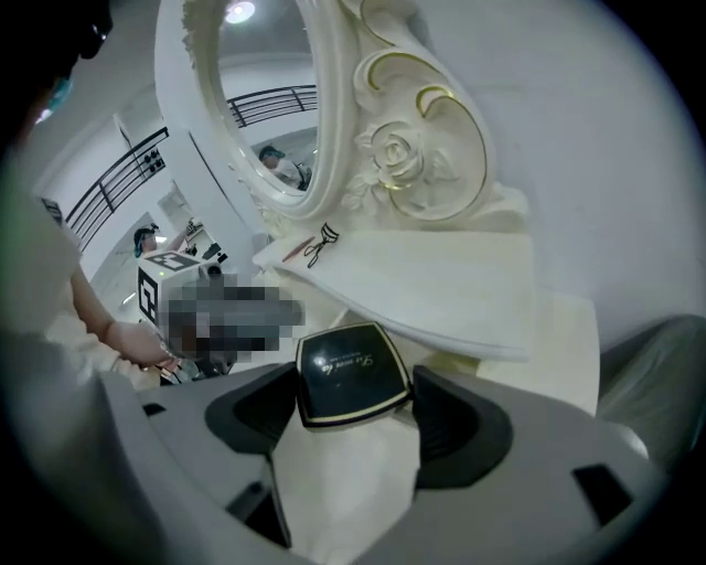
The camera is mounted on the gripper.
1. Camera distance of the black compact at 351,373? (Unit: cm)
About 10.3 centimetres from the camera.
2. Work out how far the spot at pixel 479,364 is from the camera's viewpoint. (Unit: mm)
Approximately 88 millimetres.
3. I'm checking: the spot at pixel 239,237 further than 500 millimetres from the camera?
Yes.
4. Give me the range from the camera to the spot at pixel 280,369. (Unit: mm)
Looks like 93 millimetres.
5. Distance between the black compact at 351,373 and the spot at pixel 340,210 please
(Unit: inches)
Looks like 10.2 inches.
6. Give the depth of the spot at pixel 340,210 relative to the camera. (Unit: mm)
277 millimetres from the camera.
